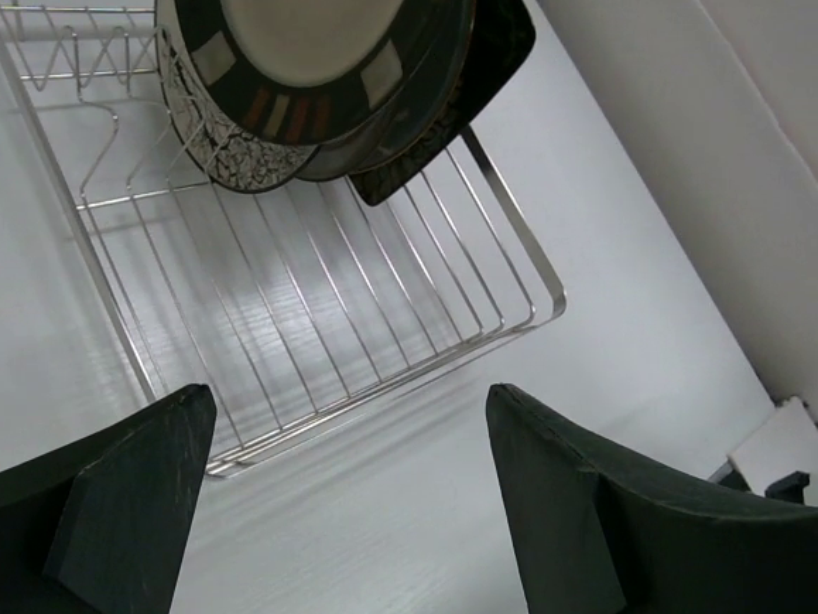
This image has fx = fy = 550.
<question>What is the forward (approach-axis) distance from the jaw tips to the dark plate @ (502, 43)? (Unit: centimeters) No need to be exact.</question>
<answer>29 centimeters</answer>
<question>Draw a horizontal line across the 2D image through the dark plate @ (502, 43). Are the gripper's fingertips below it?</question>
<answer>yes</answer>
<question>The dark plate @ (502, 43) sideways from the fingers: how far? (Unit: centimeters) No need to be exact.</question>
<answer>9 centimeters to the right</answer>
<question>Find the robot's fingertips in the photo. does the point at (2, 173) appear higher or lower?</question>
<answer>higher</answer>
